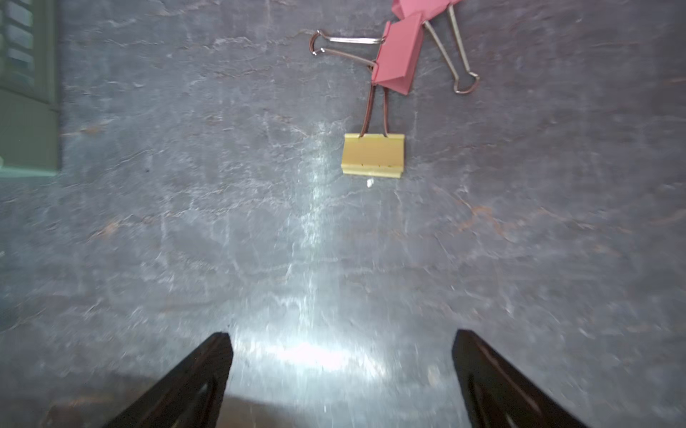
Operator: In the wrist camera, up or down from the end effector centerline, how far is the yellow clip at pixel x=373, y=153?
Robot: That's 1.5 in up, gripper frame.
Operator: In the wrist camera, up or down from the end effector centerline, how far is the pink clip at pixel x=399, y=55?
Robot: That's 4.2 in up, gripper frame.
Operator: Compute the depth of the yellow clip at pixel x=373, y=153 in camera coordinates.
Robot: Maybe 7.8 in.
